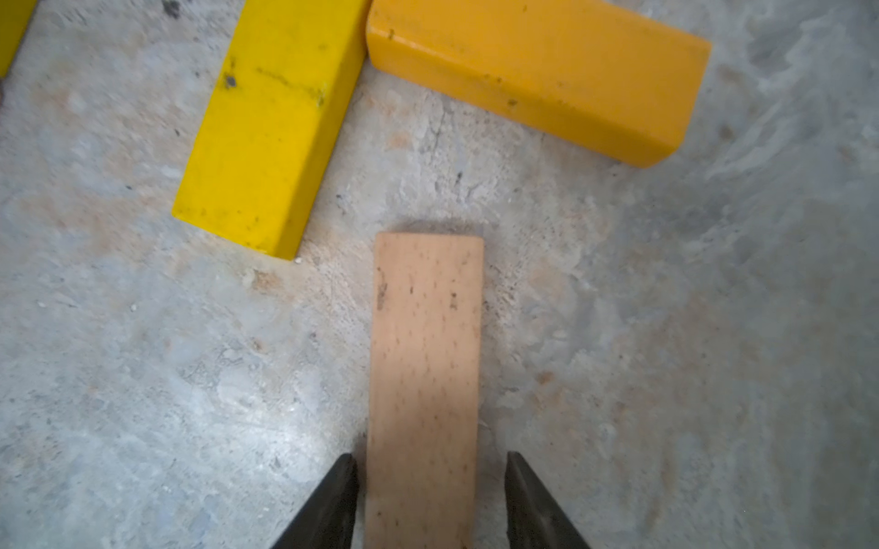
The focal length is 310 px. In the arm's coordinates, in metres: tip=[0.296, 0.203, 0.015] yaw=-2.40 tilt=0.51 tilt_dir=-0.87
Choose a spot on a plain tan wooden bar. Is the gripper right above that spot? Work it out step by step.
Plain tan wooden bar: at (428, 267)
Spot straight below the gripper: (428, 466)
Offset right in the picture ~ -0.001 m
Offset up in the picture ~ 0.055 m
Picture right, in the arm's axes = (cos(yaw), sin(yaw)) = (cos(-2.40), sin(-2.40)) = (-0.737, -0.675)
Picture up, in the arm's axes = (-sin(yaw), cos(yaw)) = (0.675, -0.737)
Move = offset right * picture right + offset up * picture up = -0.001 * (-0.737, -0.675) + 0.055 * (0.675, -0.737) = (0.038, -0.040) m
Goal = tip + move = (0.296, 0.203) + (0.038, -0.040) = (0.334, 0.163) m
Distance to move = sqrt(0.038**2 + (-0.040)**2) = 0.055 m
Lined up (within 0.02 m)? 0.055 >= 0.02, so no
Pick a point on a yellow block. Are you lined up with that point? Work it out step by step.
Yellow block: at (297, 48)
Spot straight below the gripper: (428, 466)
Offset right in the picture ~ -0.036 m
Offset up in the picture ~ 0.110 m
Picture right, in the arm's axes = (cos(yaw), sin(yaw)) = (cos(-2.40), sin(-2.40)) = (-0.737, -0.675)
Picture up, in the arm's axes = (-sin(yaw), cos(yaw)) = (0.675, -0.737)
Move = offset right * picture right + offset up * picture up = -0.036 * (-0.737, -0.675) + 0.110 * (0.675, -0.737) = (0.101, -0.057) m
Goal = tip + move = (0.296, 0.203) + (0.101, -0.057) = (0.397, 0.146) m
Distance to move = sqrt(0.101**2 + (-0.057)**2) = 0.116 m
Lined up (within 0.02 m)? 0.116 >= 0.02, so no
